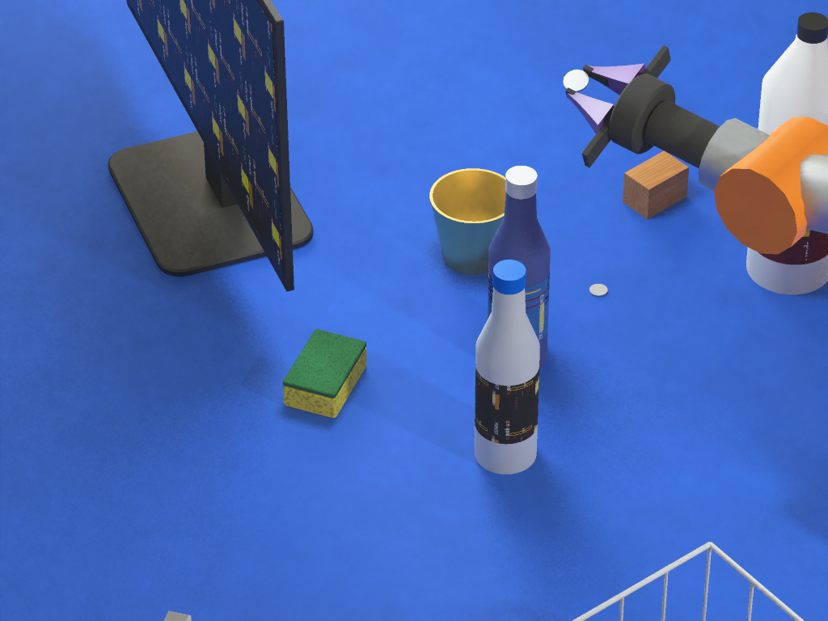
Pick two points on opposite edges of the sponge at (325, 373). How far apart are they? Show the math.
Physical size ≈ 6.2 cm
Opposite edges: (298, 357), (352, 389)
Apparent size = √((352 - 298)² + (389 - 357)²) = 63 px
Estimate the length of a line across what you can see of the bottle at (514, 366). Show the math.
Physical size ≈ 5.9 cm
Opposite edges: (475, 366), (538, 367)
Apparent size = √((538 - 475)² + (367 - 366)²) = 63 px
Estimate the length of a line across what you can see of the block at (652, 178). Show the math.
Physical size ≈ 5.3 cm
Opposite edges: (643, 163), (668, 206)
Apparent size = √((668 - 643)² + (206 - 163)²) = 50 px
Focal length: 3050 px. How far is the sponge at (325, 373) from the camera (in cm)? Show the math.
Depth = focal length × physical size / apparent size = 3050 × 6.2 / 63 = 300.2 cm
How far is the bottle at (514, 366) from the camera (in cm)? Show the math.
Depth = focal length × physical size / apparent size = 3050 × 5.9 / 63 = 285.6 cm
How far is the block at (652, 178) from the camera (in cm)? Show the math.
Depth = focal length × physical size / apparent size = 3050 × 5.3 / 50 = 323.3 cm
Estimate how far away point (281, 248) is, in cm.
297.6
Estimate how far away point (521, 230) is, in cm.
292.6
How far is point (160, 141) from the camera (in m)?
3.305
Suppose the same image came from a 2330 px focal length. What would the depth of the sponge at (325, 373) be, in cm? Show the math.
Depth = focal length × physical size / apparent size = 2330 × 6.2 / 63 = 229.3 cm
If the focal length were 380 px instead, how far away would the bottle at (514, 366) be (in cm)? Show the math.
Depth = focal length × physical size / apparent size = 380 × 5.9 / 63 = 35.6 cm
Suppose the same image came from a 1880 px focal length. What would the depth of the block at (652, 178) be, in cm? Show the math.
Depth = focal length × physical size / apparent size = 1880 × 5.3 / 50 = 199.3 cm
